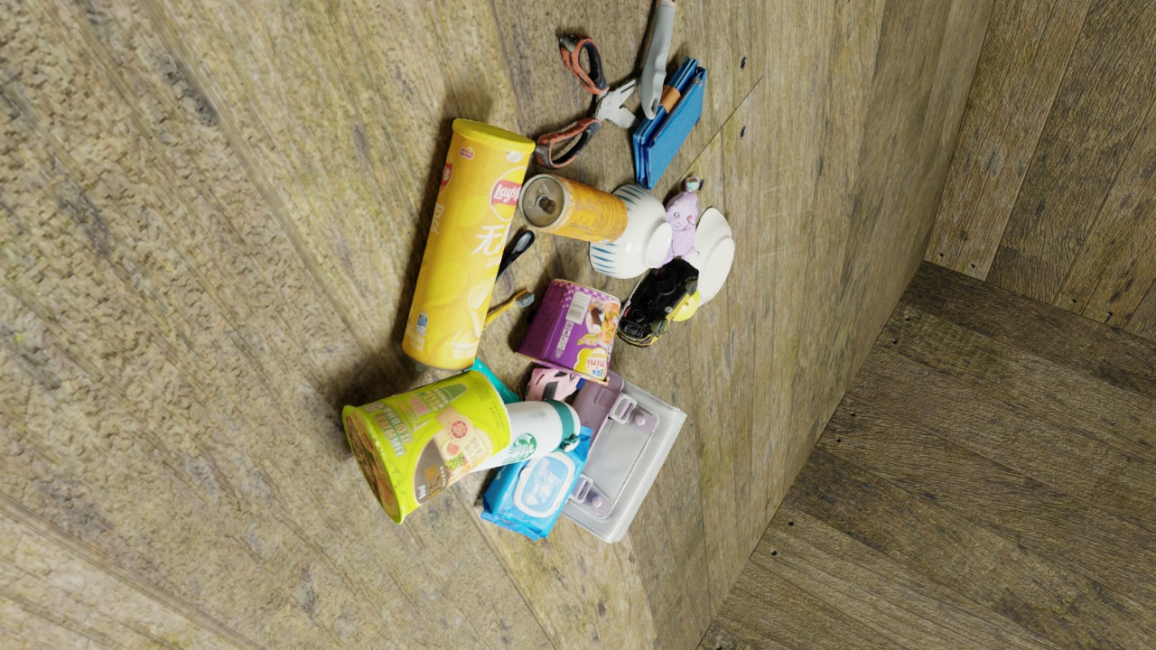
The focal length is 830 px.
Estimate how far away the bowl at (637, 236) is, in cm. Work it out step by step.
Edge pixels: (629, 184), (629, 279)
True size ≈ 11.6 cm
Size in pixels = 279 − 184 = 95 px
Distance = focal length × true size / size in pixels = 830 × 11.6 / 95 = 101.3 cm
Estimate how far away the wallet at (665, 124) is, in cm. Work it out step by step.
Edge pixels: (706, 69), (635, 177)
True size ≈ 15.6 cm
Size in pixels = √((706 − 635)² + (177 − 69)²) = 129 px
Distance = focal length × true size / size in pixels = 830 × 15.6 / 129 = 100.4 cm
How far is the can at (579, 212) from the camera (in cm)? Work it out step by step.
Edge pixels: (519, 197), (627, 224)
True size ≈ 11.8 cm
Size in pixels = √((627 − 519)² + (224 − 197)²) = 111 px
Distance = focal length × true size / size in pixels = 830 × 11.8 / 111 = 88.2 cm
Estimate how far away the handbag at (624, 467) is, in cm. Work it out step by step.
Edge pixels: (641, 389), (573, 521)
True size ≈ 19.8 cm
Size in pixels = √((641 − 573)² + (521 − 389)²) = 148 px
Distance = focal length × true size / size in pixels = 830 × 19.8 / 148 = 111.0 cm
